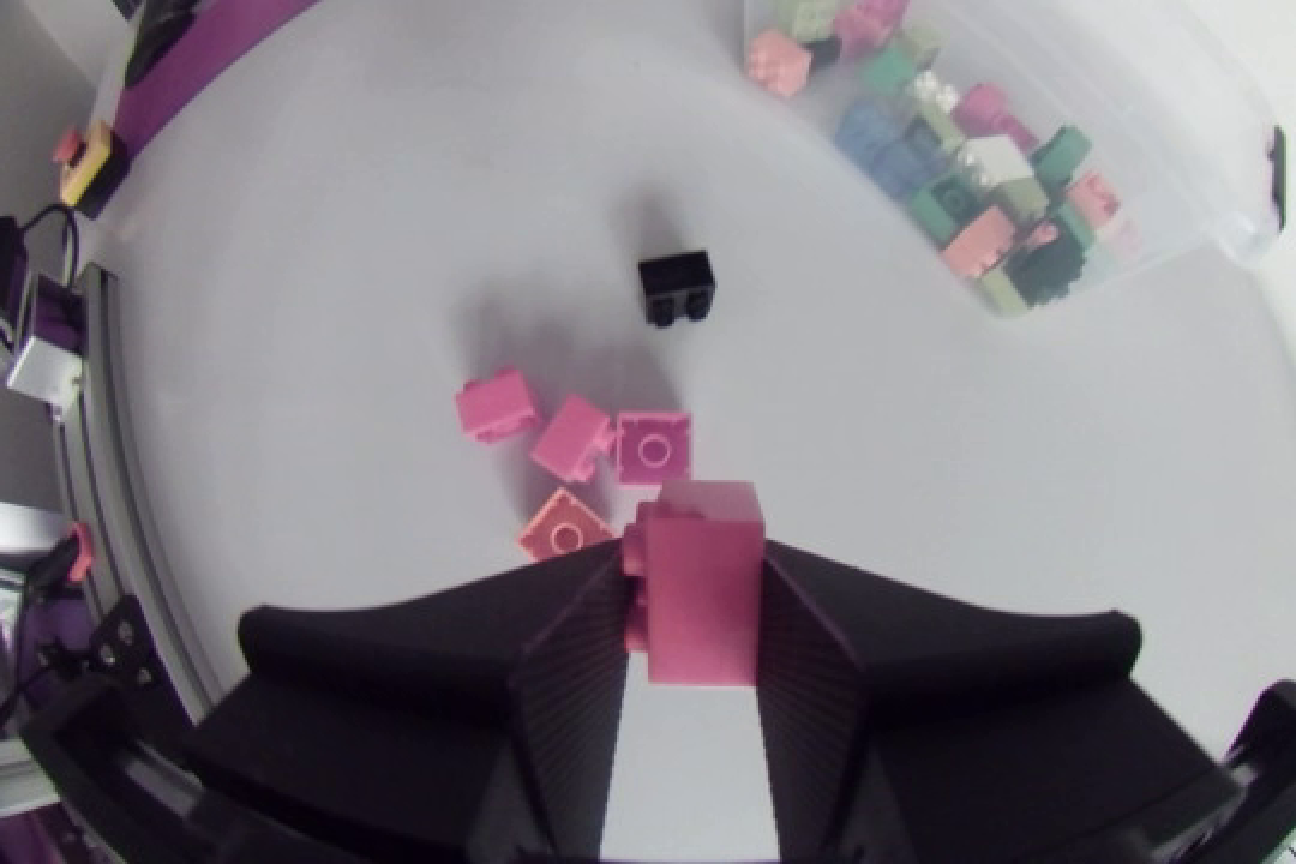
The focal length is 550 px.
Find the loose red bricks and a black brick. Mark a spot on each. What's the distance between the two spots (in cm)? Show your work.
Loose red bricks: at (572, 438), depth ≈ 21.5 cm
Black brick: at (680, 286), depth ≈ 23.2 cm
Offset across the image ≈ 7.7 cm
Depth offset = 23.2 - 21.5 = 1.7 cm
Straight-line distance = √(offset across the image² + depth offset²) = √(7.7² + 1.7²) = 7.9 cm
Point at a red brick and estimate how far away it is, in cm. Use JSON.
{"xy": [699, 589], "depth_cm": 8.8}
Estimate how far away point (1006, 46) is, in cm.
14.1
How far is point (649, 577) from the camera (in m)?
0.09
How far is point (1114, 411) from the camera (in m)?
0.27
